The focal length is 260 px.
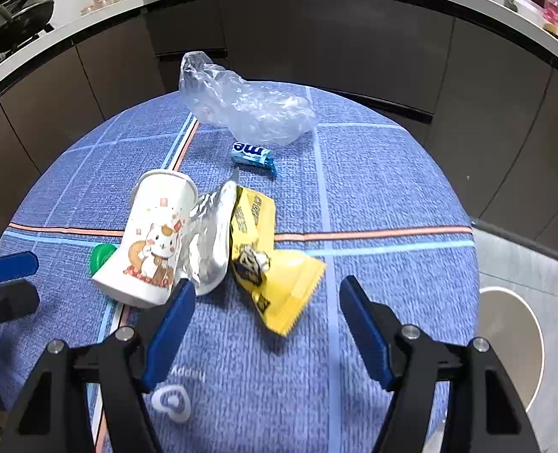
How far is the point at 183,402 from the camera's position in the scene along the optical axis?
0.13 metres

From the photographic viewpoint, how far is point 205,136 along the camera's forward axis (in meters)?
0.29

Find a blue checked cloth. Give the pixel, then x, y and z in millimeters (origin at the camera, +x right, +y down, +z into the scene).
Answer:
[374,186], at (87, -35, 224)

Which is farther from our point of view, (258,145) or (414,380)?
(258,145)

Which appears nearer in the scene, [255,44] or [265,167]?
[265,167]

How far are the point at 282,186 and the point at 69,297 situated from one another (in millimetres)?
218

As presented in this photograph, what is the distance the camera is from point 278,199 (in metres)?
0.22

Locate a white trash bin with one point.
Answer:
[514, 347]

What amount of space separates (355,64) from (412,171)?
549 mm

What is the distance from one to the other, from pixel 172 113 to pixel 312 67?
515 millimetres

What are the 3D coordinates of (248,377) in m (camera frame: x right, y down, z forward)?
(-0.017, 0.091, 0.137)

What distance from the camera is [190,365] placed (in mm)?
142

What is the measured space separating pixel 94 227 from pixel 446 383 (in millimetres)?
320

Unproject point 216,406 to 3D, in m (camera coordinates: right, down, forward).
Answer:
(-0.036, 0.108, 0.125)

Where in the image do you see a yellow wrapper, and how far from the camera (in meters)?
[268,267], 0.129 meters

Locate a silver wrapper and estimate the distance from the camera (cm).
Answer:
[211, 237], 15.7 cm

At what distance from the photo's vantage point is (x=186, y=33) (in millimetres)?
684

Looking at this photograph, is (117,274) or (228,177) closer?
(117,274)

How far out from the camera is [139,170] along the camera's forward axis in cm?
26.0

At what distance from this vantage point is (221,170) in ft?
0.82

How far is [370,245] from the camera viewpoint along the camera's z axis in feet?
0.61

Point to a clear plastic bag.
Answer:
(243,104)

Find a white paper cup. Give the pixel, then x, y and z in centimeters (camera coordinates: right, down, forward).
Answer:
(154, 241), at (-7.2, 1.0, 13.8)
